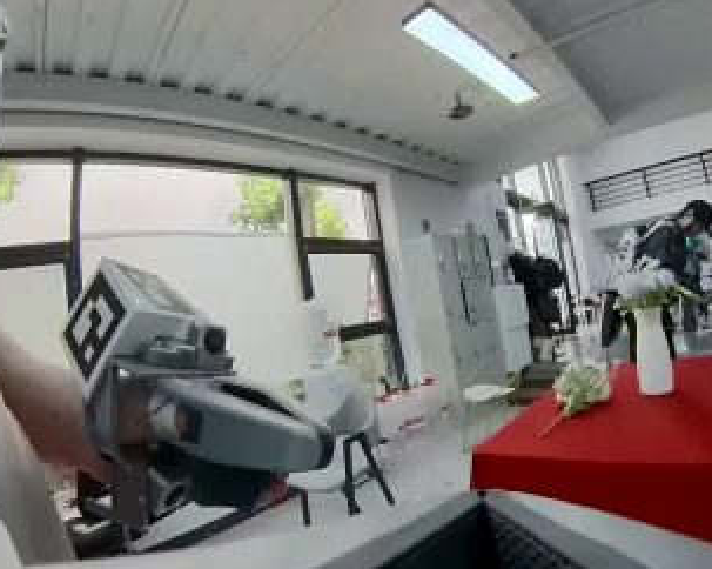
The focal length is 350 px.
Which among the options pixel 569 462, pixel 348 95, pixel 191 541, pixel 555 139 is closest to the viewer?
pixel 569 462

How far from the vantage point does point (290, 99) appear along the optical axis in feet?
9.122

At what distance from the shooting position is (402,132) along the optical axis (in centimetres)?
347.5

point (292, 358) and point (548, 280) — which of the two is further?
point (548, 280)

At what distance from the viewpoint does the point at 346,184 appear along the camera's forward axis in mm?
3768

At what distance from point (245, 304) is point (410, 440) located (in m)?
1.817

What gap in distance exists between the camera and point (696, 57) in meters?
1.793

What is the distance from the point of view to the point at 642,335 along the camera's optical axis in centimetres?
72.1

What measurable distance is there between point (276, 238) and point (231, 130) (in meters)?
0.954

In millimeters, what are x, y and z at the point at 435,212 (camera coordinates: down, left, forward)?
(-844, -888, 4067)

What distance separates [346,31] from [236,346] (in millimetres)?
2350

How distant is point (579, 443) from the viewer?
570 mm

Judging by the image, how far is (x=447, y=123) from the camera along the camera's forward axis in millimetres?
3297

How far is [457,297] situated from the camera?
3387 millimetres

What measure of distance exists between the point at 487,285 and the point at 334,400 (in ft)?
7.083

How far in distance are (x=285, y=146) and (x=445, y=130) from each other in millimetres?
1566

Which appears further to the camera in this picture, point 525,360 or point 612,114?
point 525,360

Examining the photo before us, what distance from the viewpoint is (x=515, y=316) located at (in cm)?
380.3

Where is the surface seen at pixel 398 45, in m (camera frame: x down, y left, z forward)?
(-1.601, -0.184, 2.224)

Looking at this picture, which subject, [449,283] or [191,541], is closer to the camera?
[191,541]

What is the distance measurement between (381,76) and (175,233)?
1.909m

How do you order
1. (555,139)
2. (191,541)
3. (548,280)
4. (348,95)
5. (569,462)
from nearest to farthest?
(569,462) → (191,541) → (348,95) → (555,139) → (548,280)

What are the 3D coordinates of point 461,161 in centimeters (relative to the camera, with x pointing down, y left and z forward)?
(-157.9, -124.5, 427.2)
